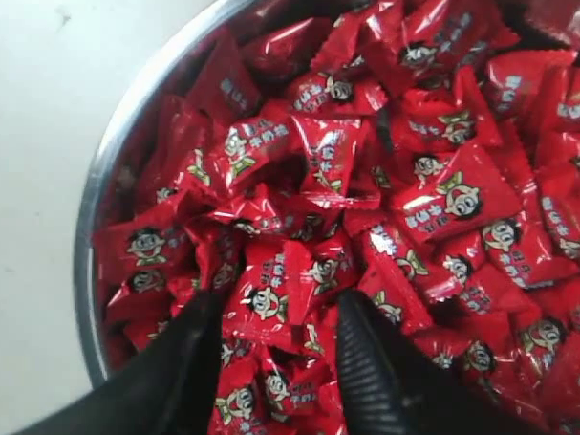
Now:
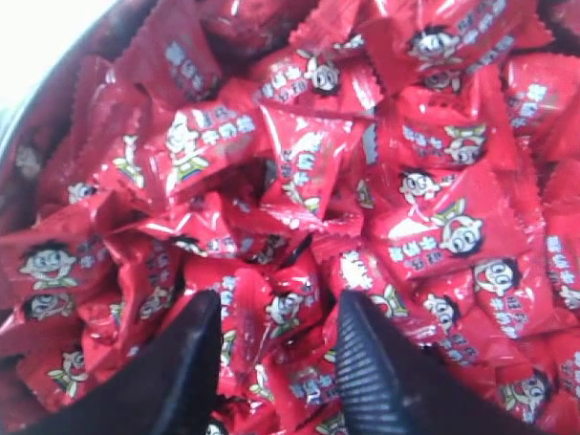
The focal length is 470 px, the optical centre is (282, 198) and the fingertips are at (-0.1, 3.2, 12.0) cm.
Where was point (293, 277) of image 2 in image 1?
[330, 247]
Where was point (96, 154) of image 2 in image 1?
[175, 165]
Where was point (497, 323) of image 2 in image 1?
[508, 276]
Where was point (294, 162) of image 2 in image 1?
[320, 154]
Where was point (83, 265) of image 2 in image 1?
[170, 245]
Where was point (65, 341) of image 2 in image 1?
[158, 312]
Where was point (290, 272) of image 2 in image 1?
[327, 245]
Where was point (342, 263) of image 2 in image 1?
[371, 235]
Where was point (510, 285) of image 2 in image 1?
[513, 241]
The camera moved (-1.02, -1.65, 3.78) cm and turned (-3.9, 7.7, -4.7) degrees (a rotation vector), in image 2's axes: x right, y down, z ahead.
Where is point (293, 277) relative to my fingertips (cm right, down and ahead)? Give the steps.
Match in image 1: (330, 247)
Lens distortion: small
Corrected for the turn = (330, 247) rotated by (3.9, -7.7, 4.7) degrees = (264, 216)
Parallax in y = 216 - 277 = -61 px
Pixels from centre = 216 - 198 = 18 px
Depth = (focal length · move down - pixels from centre · move ahead) / parallax = (470 · (-1.65) - 18 · 3.78) / (-61) = (-775.5 - 68.04) / (-61) = -843.54 / (-61) = 13.8 cm
Right of the camera = (x - centre x) · depth / focal length = (293 - 282) · 13.8 / 470 = 0.3 cm
Down from the camera = (y - centre y) · depth / focal length = (277 - 198) · 13.8 / 470 = 2.3 cm
Offset = (right, down, depth) - fingertips = (0.3, 2.3, 13.8) - (-0.1, 3.2, 12.0) = (0.4, -0.9, 1.8) cm
Between the fingers? no
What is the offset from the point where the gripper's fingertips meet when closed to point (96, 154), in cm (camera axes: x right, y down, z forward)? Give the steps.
Match in image 1: (175, 165)
Lens distortion: small
Corrected for the turn = (175, 165) rotated by (3.9, -7.7, 4.7) degrees = (110, 119)
Parallax in y = 119 - 154 = -35 px
Pixels from centre = 119 - 198 = -79 px
Depth = (focal length · move down - pixels from centre · move ahead) / parallax = (470 · (-1.65) - (-79) · 3.78) / (-35) = (-775.5 - (-298.62)) / (-35) = -476.88 / (-35) = 13.6 cm
Right of the camera = (x - centre x) · depth / focal length = (96 - 282) · 13.6 / 470 = -5.4 cm
Down from the camera = (y - centre y) · depth / focal length = (154 - 198) · 13.6 / 470 = -1.3 cm
Offset = (right, down, depth) - fingertips = (-5.4, -1.3, 13.6) - (-0.1, 3.2, 12.0) = (-5.3, -4.5, 1.6) cm
Between the fingers? no
